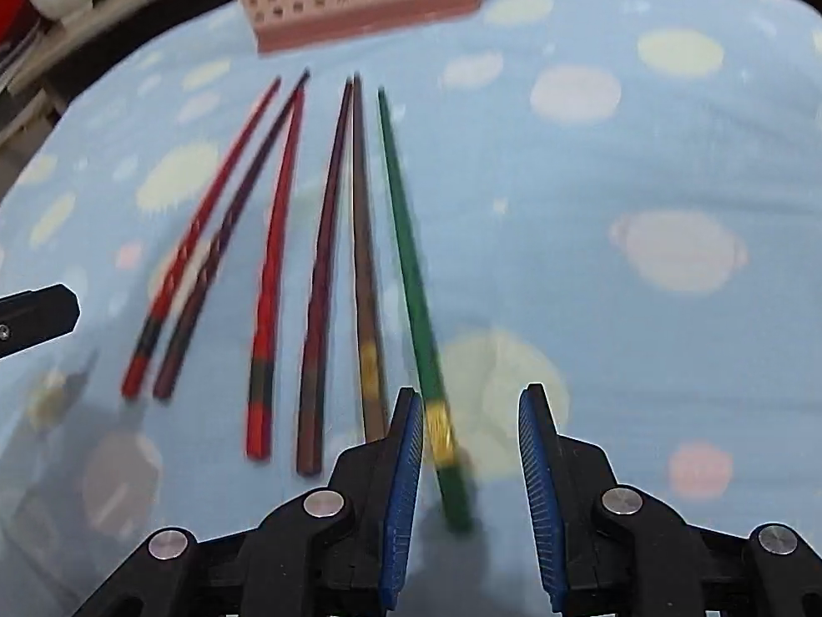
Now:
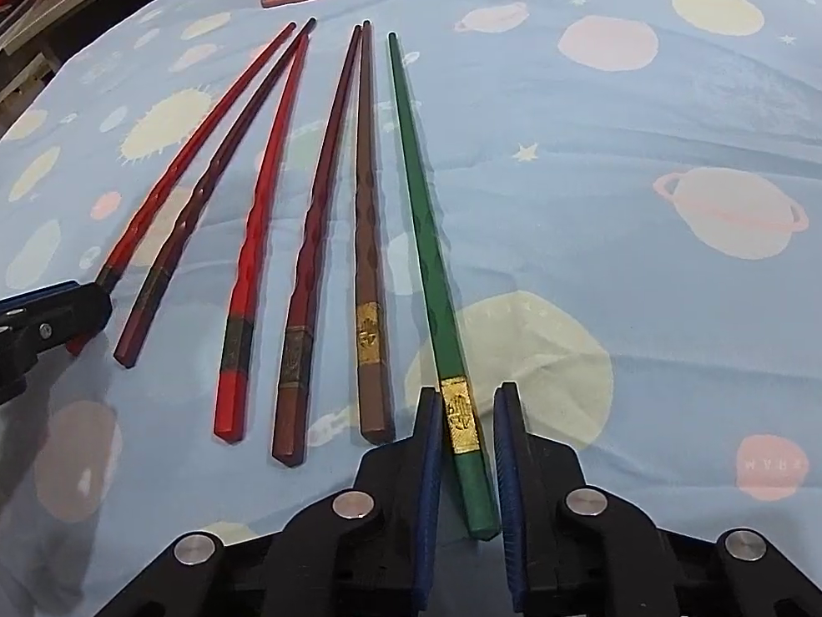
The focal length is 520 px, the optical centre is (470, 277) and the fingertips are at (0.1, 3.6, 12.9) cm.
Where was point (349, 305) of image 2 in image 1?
[353, 345]
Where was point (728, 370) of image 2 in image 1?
[667, 393]
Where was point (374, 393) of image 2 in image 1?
[375, 420]
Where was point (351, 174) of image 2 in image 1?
[349, 229]
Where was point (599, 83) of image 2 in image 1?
[566, 136]
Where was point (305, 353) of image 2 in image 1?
[318, 388]
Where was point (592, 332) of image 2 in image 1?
[556, 364]
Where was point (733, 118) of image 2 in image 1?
[686, 163]
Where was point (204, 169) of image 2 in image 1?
[219, 224]
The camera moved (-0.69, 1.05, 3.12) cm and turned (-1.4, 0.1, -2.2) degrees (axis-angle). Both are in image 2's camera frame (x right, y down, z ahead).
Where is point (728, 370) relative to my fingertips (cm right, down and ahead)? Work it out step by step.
Same point in image 1: (667, 393)
Lens distortion: too large to triangulate
Depth by eye ≈ 12.4 cm
Right of the camera ≈ 6.8 cm
Down from the camera ≈ 2.4 cm
Offset = (right, down, depth) − fingertips = (6.8, 2.4, 12.4) − (0.1, 3.6, 12.9) = (6.7, -1.2, -0.5) cm
If I closed now, would that point be between the fingertips? no
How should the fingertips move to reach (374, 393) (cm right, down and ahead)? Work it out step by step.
Same point in image 1: (375, 420)
Lens distortion: too large to triangulate
Depth by eye ≈ 13.2 cm
Right of the camera = (x − centre x) × depth ÷ focal length = (374 − 470) × 13.2 ÷ 520 = -2.4 cm
Down from the camera = (y − centre y) × depth ÷ focal length = (393 − 277) × 13.2 ÷ 520 = 2.9 cm
Offset = (right, down, depth) − fingertips = (-2.4, 2.9, 13.2) − (0.1, 3.6, 12.9) = (-2.5, -0.7, 0.3) cm
If I closed now, would that point be between the fingertips? maybe
